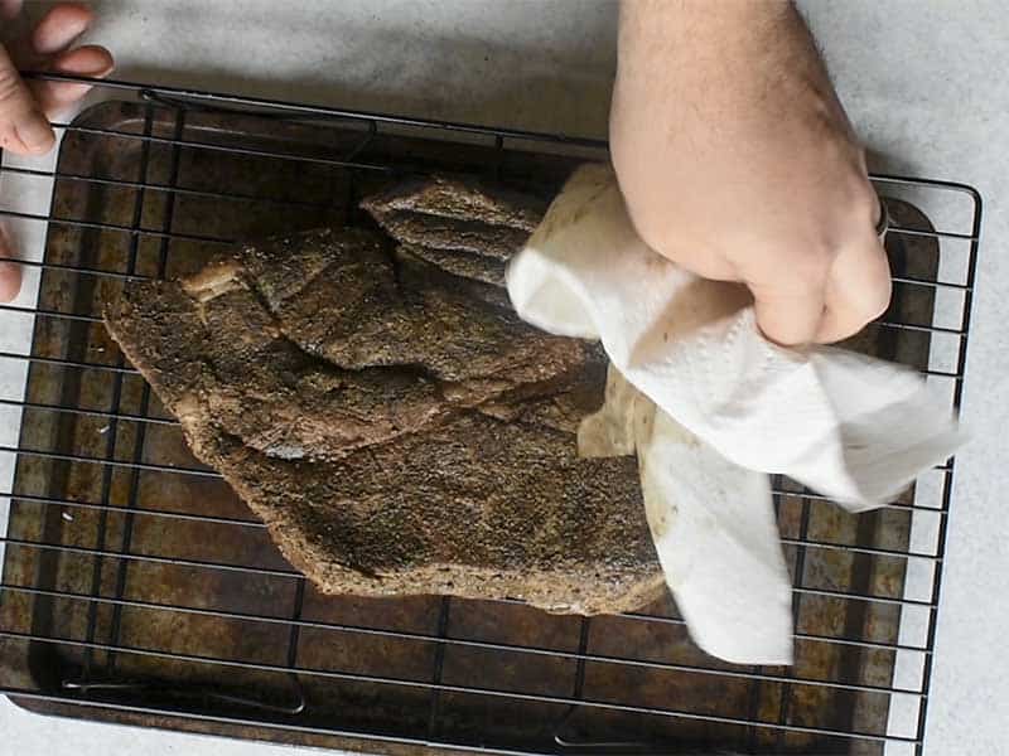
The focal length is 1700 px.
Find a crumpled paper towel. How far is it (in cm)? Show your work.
Pixel: (719, 411)
Endpoints: (553, 203), (791, 657)
Size in the image = sqrt((791 - 553)**2 + (657 - 203)**2) = 513 px
Real size ~ 21.6 cm
Distance from the camera = focal length * real size / size in the image = 1700 * 21.6 / 513 = 71.6 cm
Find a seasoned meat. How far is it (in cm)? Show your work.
Pixel: (394, 426)
Endpoints: (133, 282), (662, 581)
Size in the image = sqrt((662 - 133)**2 + (581 - 282)**2) = 608 px
Real size ~ 27.5 cm
Distance from the camera = focal length * real size / size in the image = 1700 * 27.5 / 608 = 76.9 cm
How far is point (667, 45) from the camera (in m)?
0.58
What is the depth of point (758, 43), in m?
0.58
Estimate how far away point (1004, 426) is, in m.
0.87
